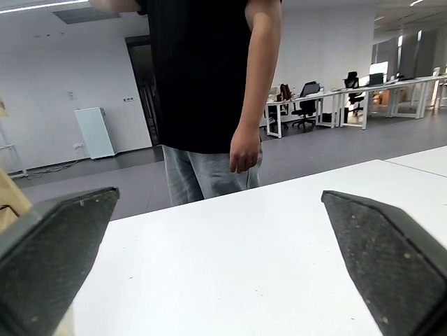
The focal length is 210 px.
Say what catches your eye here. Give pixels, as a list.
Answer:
- stool leg (9, 204)

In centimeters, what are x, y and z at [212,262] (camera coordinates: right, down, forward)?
(-1.2, 10.4, 27.0)

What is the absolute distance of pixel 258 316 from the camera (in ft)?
0.637

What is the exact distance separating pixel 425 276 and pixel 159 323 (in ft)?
0.713

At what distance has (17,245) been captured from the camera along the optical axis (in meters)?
0.050

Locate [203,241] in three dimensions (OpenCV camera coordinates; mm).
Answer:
(-27, 90, 312)

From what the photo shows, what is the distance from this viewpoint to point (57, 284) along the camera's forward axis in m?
0.062

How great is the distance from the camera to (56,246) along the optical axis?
0.062 m

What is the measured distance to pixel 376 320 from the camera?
0.066 m

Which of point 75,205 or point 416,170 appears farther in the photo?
point 416,170

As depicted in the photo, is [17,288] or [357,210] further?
[357,210]

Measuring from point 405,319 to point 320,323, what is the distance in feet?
0.506

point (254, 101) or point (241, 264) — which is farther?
point (254, 101)

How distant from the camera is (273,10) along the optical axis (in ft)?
1.646

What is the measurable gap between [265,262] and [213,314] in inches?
3.34

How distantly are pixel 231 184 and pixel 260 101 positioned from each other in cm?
27.9

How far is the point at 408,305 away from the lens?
0.174 ft

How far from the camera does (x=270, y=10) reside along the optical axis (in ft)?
1.643
